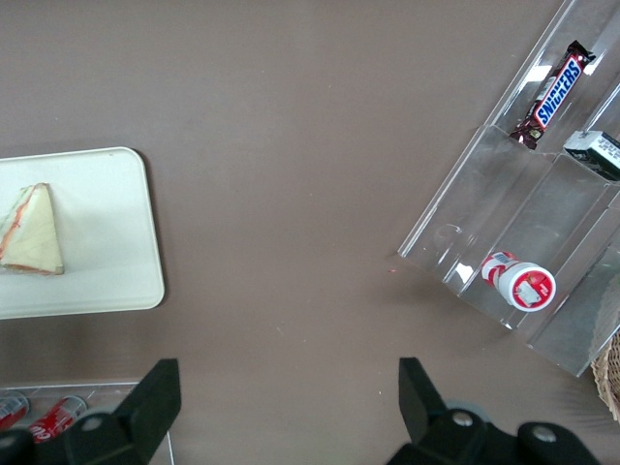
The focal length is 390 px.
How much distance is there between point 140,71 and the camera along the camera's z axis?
572mm

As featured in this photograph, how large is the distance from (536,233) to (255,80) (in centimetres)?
47.3

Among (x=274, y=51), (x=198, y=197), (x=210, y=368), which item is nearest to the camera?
(x=274, y=51)

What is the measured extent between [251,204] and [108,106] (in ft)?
0.852

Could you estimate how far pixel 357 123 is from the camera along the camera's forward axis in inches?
22.26

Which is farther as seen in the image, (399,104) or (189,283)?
(189,283)

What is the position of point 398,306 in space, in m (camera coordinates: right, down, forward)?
(0.131, 0.122, 0.611)

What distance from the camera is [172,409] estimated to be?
0.136 metres

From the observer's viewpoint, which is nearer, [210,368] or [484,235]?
[484,235]

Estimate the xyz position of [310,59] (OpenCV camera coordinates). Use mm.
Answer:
(-8, -244, 553)

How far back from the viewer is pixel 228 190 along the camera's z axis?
23.38 inches

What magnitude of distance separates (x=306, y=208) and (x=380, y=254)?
134 mm

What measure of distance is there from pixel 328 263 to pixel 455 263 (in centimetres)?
19.5

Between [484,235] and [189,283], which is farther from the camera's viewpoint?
[189,283]

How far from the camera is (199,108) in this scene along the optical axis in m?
0.575

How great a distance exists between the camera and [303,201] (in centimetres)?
59.2

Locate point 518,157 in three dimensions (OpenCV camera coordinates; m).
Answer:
(0.291, -0.104, 0.555)

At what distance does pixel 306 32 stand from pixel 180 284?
0.430m

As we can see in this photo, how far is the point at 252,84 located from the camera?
0.564 meters

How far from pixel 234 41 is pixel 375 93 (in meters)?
0.216

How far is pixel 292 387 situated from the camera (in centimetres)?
64.7

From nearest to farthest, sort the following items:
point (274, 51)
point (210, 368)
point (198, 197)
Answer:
point (274, 51)
point (198, 197)
point (210, 368)

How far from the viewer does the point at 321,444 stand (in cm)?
66.2
